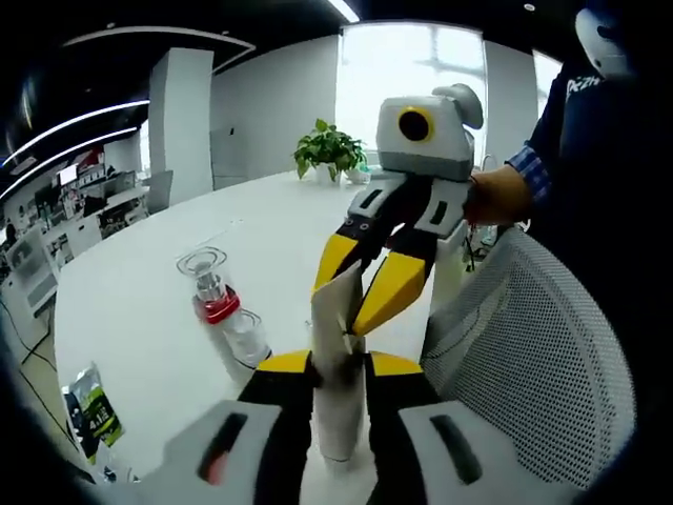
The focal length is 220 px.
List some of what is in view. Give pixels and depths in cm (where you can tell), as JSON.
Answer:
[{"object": "potted plant", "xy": [334, 150], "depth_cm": 108.2}, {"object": "long white meeting table", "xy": [147, 283]}]

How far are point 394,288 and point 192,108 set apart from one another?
3.403 meters

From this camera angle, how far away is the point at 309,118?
2488mm

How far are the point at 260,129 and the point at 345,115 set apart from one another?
1.335 meters

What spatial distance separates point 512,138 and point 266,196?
2.473 meters

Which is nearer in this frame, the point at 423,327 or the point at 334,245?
the point at 334,245

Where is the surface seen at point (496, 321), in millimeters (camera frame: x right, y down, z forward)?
(165, 72, 184)

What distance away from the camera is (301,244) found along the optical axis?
0.545 meters

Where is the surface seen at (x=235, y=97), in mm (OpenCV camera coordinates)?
(-1750, -2586, 2710)

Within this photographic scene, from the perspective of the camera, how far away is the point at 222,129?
3006mm

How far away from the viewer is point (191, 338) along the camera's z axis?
0.260m

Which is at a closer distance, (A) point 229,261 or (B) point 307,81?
(A) point 229,261

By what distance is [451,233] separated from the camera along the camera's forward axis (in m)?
0.118

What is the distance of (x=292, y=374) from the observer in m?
0.083

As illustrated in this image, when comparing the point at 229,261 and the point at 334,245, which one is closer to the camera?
the point at 334,245

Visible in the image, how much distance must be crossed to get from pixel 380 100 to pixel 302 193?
1967 millimetres

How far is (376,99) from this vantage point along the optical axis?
7.000ft

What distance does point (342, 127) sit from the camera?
2.444m
